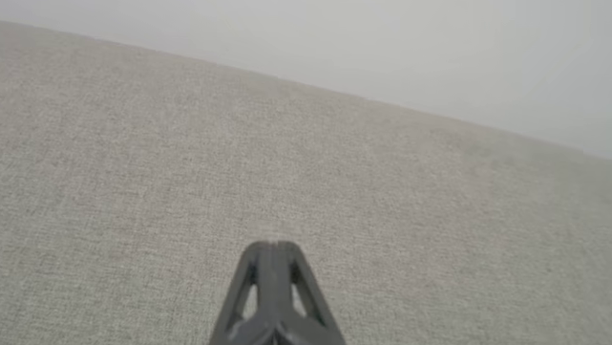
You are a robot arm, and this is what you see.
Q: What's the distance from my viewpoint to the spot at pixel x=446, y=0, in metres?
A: Depth: 0.637 m.
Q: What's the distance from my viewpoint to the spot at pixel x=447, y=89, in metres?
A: Depth: 0.713 m.
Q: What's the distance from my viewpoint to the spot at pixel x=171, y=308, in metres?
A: Depth: 0.215 m.
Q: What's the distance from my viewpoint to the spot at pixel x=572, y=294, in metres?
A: Depth: 0.301 m.
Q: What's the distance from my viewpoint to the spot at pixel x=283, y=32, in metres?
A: Depth: 0.633 m.
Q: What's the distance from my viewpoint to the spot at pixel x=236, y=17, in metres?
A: Depth: 0.613 m.
